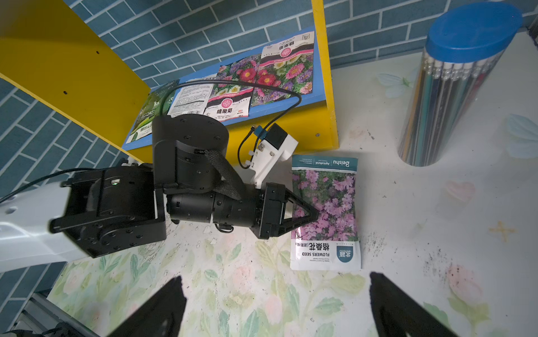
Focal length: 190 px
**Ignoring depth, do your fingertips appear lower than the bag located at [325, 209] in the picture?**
yes

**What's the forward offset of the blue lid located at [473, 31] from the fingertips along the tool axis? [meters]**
approximately 0.163 metres

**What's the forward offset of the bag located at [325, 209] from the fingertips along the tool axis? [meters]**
approximately 0.188 metres

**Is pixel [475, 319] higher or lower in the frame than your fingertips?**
lower

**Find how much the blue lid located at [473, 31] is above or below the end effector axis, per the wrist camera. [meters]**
up by 0.123 metres

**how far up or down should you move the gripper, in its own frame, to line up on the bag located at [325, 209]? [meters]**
down by 0.096 metres

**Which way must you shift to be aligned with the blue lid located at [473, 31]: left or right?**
right

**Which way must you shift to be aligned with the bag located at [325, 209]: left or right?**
right

